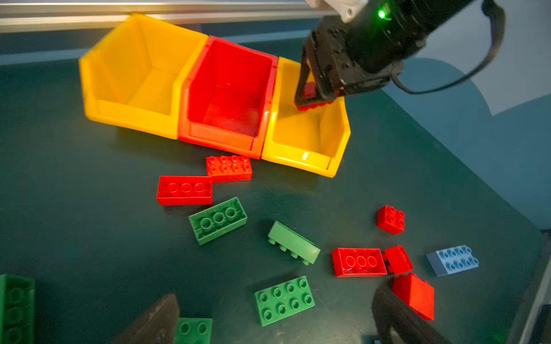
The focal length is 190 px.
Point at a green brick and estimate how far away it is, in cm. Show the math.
Position in the image: (282, 300)
Edges: (257, 309), (310, 291)
Size in pixels = √((310 - 257)² + (309 - 291)²) = 56 px
Actual size ≈ 6.4 cm
Distance from the camera = focal length × actual size / size in pixels = 190 × 6.4 / 56 = 21.7 cm
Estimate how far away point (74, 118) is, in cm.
28.4
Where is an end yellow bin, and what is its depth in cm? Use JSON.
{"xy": [136, 67], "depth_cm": 30.5}
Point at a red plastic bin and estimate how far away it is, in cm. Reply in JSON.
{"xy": [228, 85], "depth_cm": 37.8}
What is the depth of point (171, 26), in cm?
31.0
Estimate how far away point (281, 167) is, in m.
0.327
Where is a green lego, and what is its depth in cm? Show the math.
Position in the image: (282, 235)
Edges: (270, 230), (316, 258)
Size in pixels = √((316 - 270)² + (258 - 230)²) = 54 px
Actual size ≈ 6.4 cm
Distance from the camera = focal length × actual size / size in pixels = 190 × 6.4 / 54 = 22.5 cm
